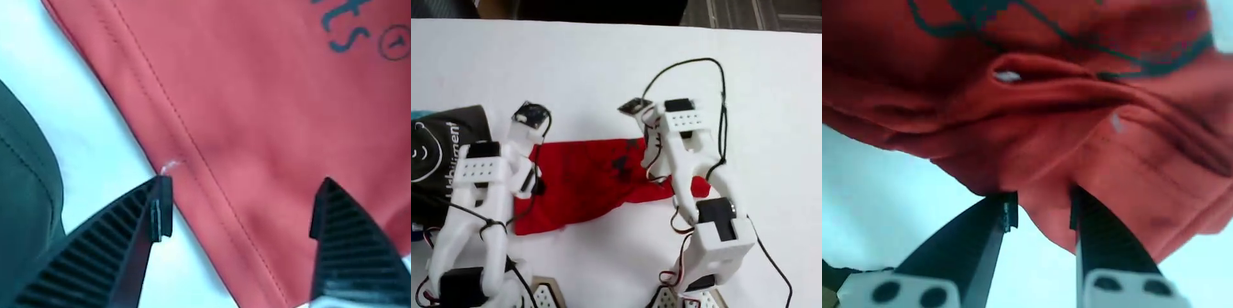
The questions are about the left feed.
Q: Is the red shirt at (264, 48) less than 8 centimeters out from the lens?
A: No
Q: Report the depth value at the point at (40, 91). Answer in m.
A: 0.146
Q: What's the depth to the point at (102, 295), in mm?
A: 86
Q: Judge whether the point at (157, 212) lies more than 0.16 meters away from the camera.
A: No
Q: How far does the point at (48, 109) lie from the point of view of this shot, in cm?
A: 14.8
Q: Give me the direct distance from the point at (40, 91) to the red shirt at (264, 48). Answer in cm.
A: 8.0
